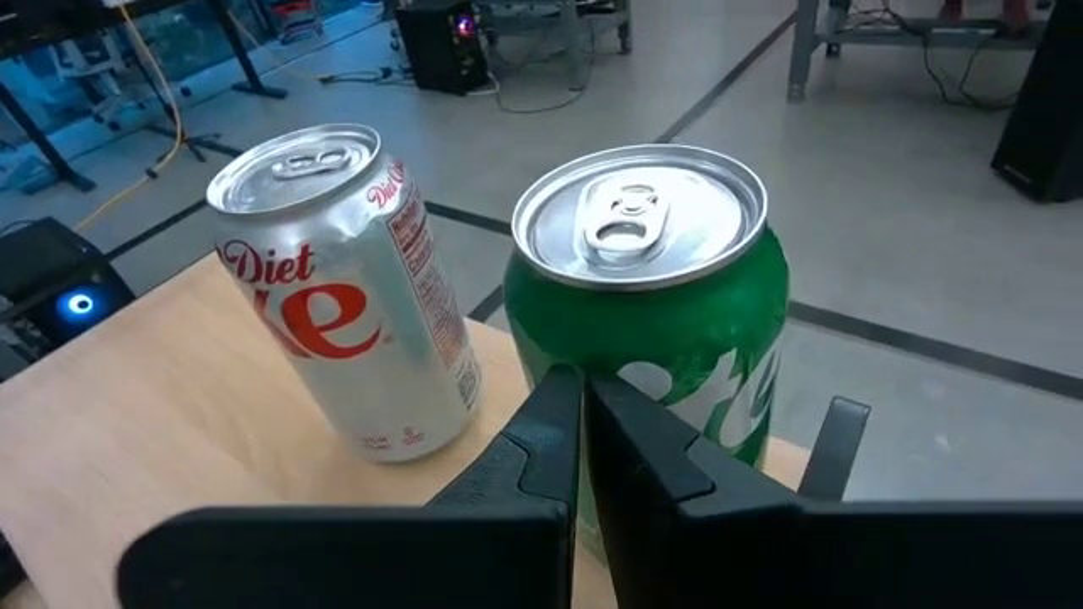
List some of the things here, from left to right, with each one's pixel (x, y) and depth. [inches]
1. black device: [54, 285]; 57.9 in
2. silver diet coke can: [327, 235]; 6.2 in
3. black device: [440, 39]; 127.5 in
4. gray metal workbench: [571, 24]; 121.5 in
5. green soda can: [660, 269]; 4.1 in
6. gray metal workbench: [840, 27]; 97.0 in
7. black device: [1039, 149]; 65.6 in

